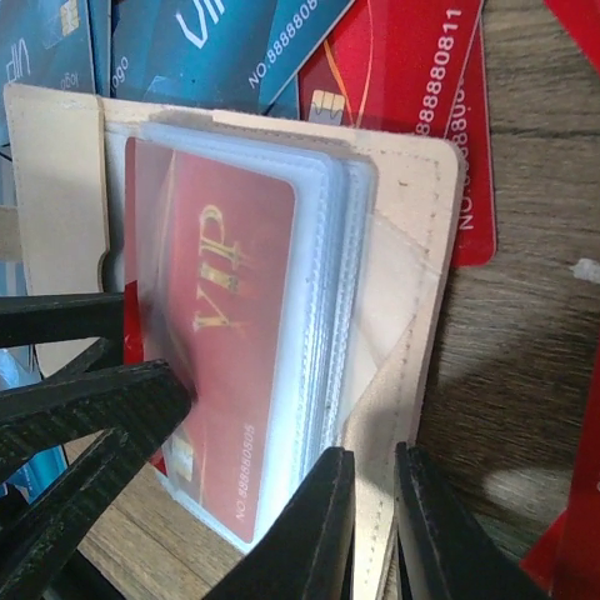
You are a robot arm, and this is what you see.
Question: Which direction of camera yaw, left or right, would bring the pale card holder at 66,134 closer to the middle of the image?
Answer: Left

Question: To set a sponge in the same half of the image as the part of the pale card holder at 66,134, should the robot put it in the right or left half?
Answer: Left

